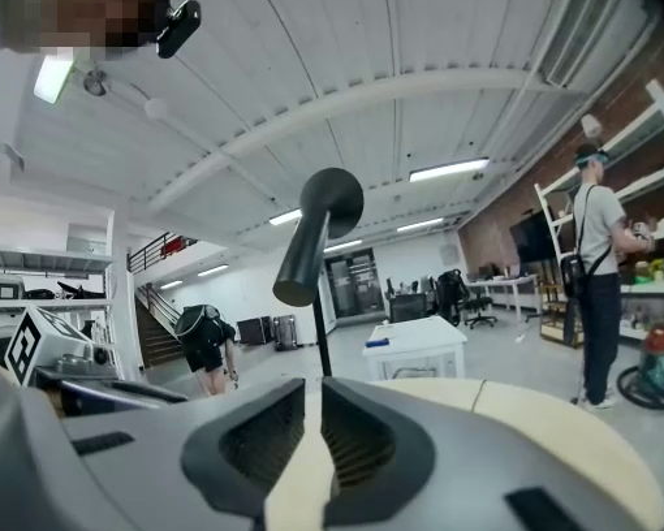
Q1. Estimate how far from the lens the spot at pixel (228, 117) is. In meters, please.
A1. 1.47 m

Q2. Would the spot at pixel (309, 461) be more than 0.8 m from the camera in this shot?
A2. no

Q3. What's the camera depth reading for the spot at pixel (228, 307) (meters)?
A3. 4.53 m

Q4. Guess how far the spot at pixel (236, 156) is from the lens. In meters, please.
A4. 1.76 m

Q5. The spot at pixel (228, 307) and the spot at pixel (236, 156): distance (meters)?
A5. 3.92 m

